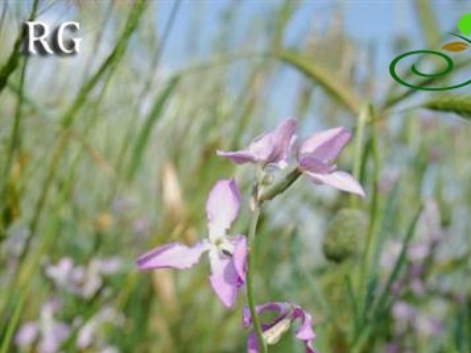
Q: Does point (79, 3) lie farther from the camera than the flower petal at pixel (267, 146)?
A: Yep.
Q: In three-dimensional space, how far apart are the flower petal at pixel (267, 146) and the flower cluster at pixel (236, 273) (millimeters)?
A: Best guess: 32 millimeters.
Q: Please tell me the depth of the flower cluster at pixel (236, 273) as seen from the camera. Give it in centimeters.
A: It's 44.6 centimeters away.
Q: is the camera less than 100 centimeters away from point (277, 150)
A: Yep.
